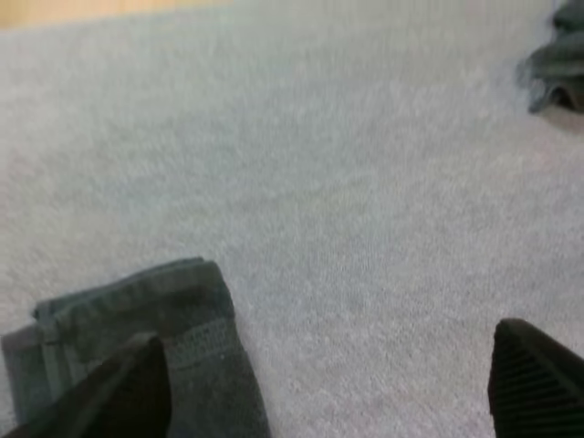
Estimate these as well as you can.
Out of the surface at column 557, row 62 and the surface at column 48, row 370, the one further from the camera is the surface at column 557, row 62.
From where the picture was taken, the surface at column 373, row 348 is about 0.432 meters away.
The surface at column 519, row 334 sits 0.089 meters from the camera.
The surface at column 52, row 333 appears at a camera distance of 0.395 meters.
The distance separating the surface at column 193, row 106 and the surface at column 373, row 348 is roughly 0.281 meters.
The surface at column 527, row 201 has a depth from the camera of 0.494 meters.
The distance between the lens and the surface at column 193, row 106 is 0.531 meters.
